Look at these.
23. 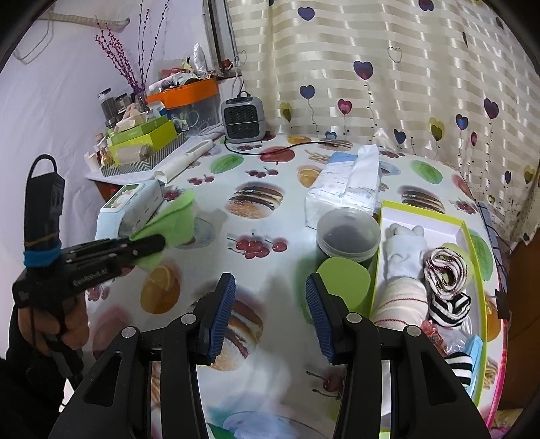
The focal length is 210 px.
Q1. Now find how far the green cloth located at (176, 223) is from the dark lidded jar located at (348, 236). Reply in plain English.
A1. approx 18.1 cm

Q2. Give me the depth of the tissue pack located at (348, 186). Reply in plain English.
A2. I'd estimate 22.7 cm.

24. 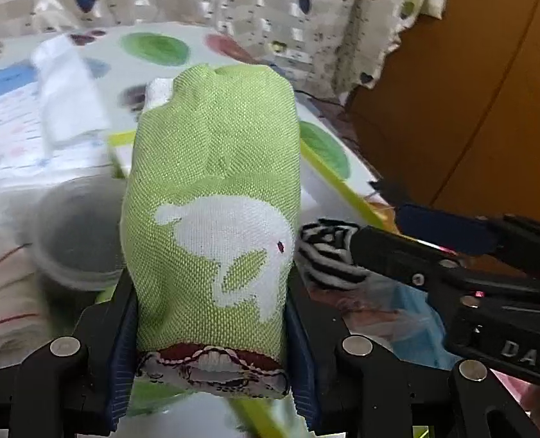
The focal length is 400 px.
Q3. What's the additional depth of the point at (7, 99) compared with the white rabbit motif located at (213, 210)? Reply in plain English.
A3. About 11.3 cm.

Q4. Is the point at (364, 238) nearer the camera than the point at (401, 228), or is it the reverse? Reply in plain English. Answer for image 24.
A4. The point at (364, 238) is closer.

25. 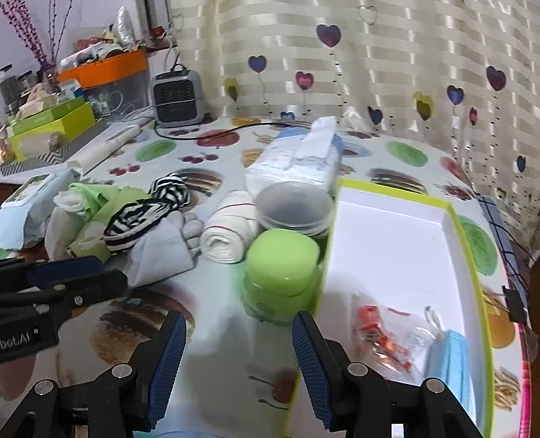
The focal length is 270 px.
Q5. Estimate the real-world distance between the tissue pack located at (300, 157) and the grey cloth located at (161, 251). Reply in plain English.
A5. They're about 15.6 cm apart.

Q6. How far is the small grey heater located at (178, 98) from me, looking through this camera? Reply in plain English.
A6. 54.3 cm, roughly.

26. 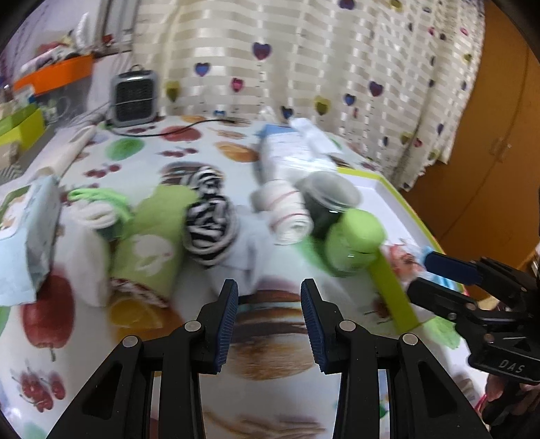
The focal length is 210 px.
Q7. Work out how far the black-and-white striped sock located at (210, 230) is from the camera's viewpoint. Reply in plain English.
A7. Roughly 16.0 cm from the viewpoint.

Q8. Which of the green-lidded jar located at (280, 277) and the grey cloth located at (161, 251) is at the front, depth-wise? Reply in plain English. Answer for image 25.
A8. The green-lidded jar is the nearer one.

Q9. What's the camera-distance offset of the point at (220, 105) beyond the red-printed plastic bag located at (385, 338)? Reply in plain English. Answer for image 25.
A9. Approximately 55.1 cm.

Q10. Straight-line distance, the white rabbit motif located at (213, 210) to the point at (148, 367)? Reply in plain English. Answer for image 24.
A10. 4.3 cm

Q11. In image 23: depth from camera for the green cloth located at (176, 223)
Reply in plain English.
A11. 21.1 cm from the camera.

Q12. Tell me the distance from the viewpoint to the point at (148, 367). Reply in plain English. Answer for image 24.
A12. 9.0 cm, roughly.

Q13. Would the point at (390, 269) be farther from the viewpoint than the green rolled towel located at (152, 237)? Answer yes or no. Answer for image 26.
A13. Yes.

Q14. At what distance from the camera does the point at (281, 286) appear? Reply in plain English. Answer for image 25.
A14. That's 17.6 cm.

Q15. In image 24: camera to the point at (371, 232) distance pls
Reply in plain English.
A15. It's about 16.7 cm away.

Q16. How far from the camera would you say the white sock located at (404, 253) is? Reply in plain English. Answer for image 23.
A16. Somewhere near 18.9 cm.

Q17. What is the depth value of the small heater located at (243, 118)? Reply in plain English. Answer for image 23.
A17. Around 51.2 cm.

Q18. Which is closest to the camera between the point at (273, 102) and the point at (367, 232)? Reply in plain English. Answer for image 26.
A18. the point at (367, 232)

